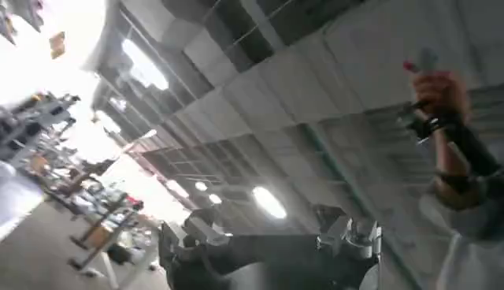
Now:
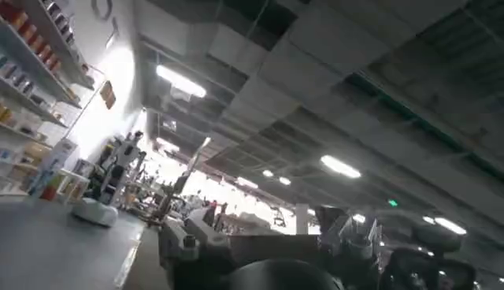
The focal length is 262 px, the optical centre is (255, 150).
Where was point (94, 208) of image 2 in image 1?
out of view
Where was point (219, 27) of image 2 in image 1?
[202, 31]
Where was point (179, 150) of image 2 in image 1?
[120, 132]
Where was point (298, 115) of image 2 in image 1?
[247, 142]
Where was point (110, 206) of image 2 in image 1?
[8, 163]
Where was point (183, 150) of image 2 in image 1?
[123, 133]
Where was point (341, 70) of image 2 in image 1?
[296, 116]
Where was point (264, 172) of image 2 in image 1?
[197, 184]
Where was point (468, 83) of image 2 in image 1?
[391, 167]
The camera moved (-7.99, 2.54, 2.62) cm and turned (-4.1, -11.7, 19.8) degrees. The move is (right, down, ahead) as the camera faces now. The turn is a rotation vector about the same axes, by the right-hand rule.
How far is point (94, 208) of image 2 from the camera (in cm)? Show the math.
Same point in image 1: out of view, so can't triangulate
Depth by eye ≈ 420.8 cm
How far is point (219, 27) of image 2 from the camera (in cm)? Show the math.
Same point in image 1: (202, 31)
Lens distortion: small
Corrected for the turn = (202, 31) rotated by (4.1, 11.7, -19.8) degrees = (214, 29)
Shift in x = 214 − 219 = -5 px, too small to triangulate
Depth by eye ≈ 438.9 cm
